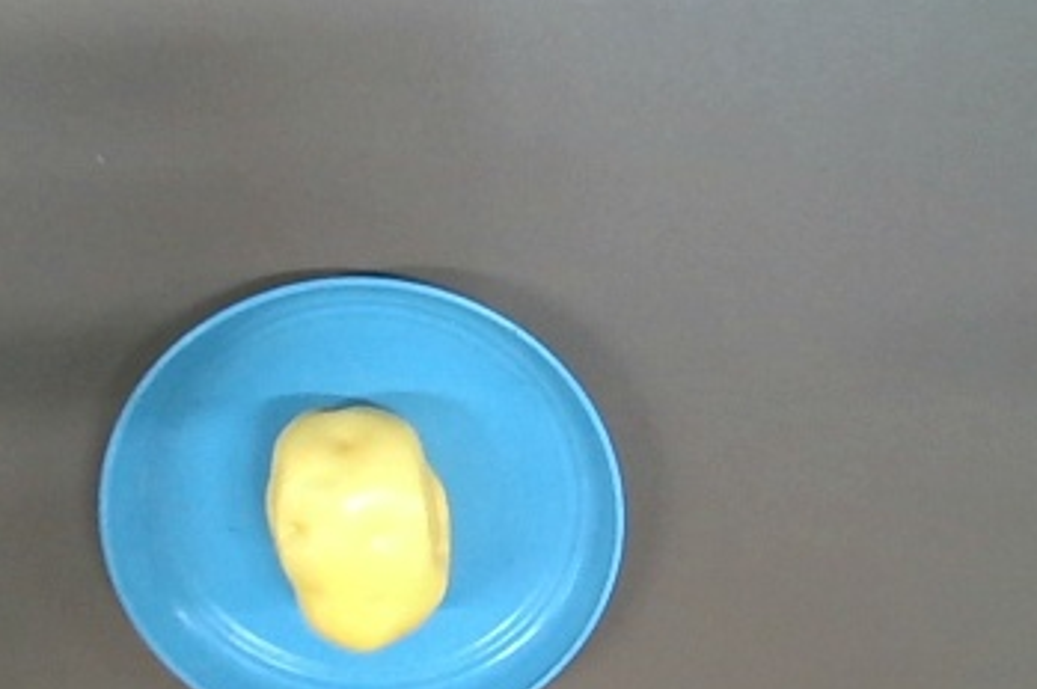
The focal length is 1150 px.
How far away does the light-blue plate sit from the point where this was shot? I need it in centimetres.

About 43.0 cm

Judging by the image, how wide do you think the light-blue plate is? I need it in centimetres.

About 19.1 cm

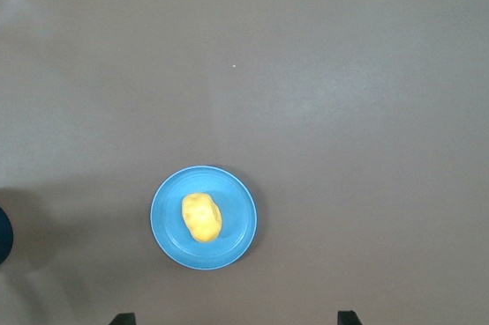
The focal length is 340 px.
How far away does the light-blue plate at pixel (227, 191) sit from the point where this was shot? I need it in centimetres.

About 63.2 cm

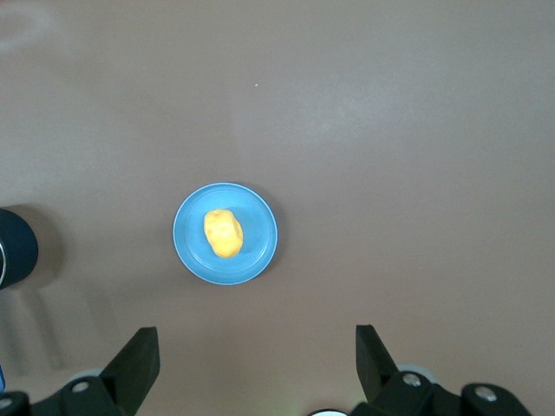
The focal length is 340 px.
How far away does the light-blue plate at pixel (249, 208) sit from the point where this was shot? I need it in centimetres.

About 63.4 cm

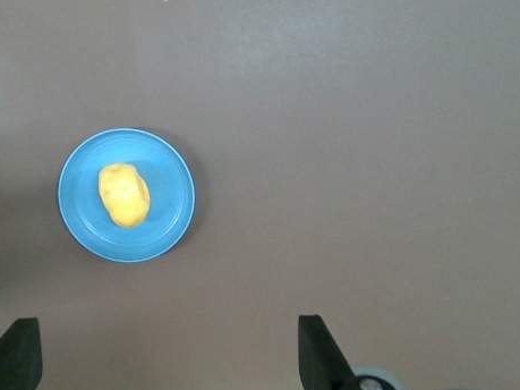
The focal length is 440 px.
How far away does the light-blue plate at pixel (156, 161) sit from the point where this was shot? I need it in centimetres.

About 63.2 cm

